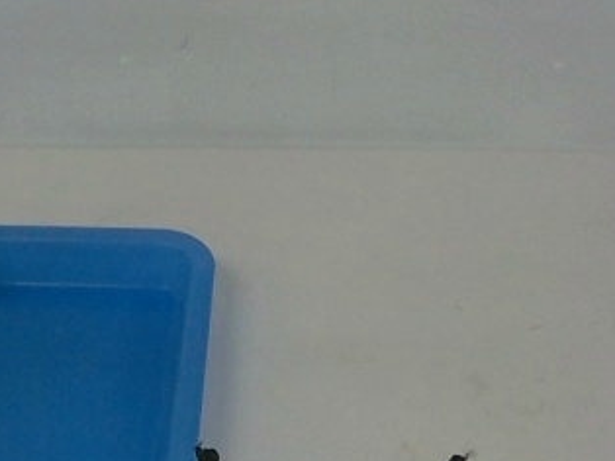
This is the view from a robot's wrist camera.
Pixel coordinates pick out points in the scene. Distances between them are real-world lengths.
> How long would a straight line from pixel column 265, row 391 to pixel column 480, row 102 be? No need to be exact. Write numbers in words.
thirty-four centimetres
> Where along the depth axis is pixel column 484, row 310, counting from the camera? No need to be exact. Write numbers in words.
forty-nine centimetres
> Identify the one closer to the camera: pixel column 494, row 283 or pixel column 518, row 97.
pixel column 494, row 283
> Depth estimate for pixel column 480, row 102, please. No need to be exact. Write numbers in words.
sixty-five centimetres
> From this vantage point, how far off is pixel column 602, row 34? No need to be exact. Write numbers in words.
sixty-four centimetres
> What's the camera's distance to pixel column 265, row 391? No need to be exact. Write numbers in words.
forty-two centimetres
